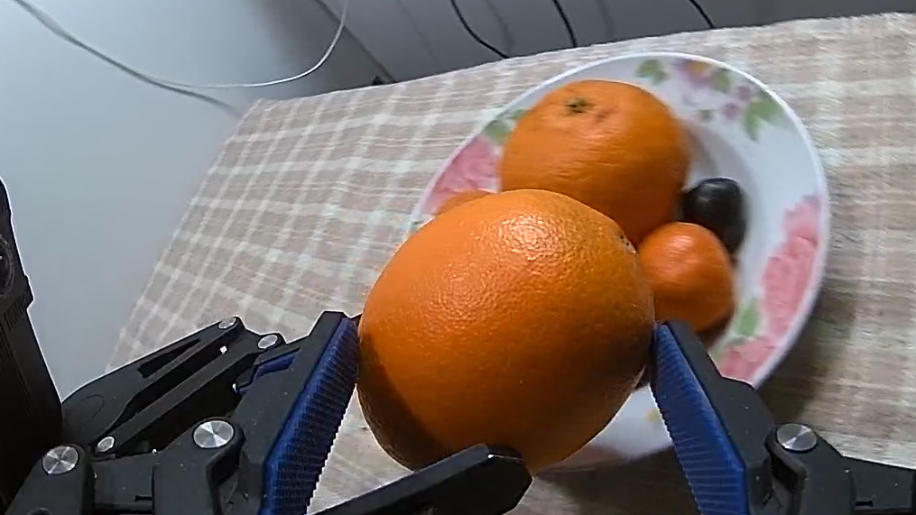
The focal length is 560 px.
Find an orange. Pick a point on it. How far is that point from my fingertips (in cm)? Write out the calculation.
Where the fingertips would meet: pixel (503, 337), depth ≈ 12.9 cm
Orange: pixel (506, 324), depth ≈ 10.4 cm
Ahead = object depth - fingertip depth = 10.4 - 12.9 = -2.5 cm
Right of the fingertips ≈ 0.0 cm
Down from the fingertips ≈ -1.0 cm
Straight-line distance = sqrt(ahead^2 + right^2 + down^2) = sqrt((-2.5)^2 + 0.0^2 + (-1.0)^2) = 2.7 cm
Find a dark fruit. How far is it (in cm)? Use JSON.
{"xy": [717, 202], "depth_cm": 19.0}
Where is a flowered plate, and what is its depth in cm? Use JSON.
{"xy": [747, 137], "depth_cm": 20.0}
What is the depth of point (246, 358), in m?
0.149
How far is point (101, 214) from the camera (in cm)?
45.2
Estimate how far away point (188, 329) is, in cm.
38.2
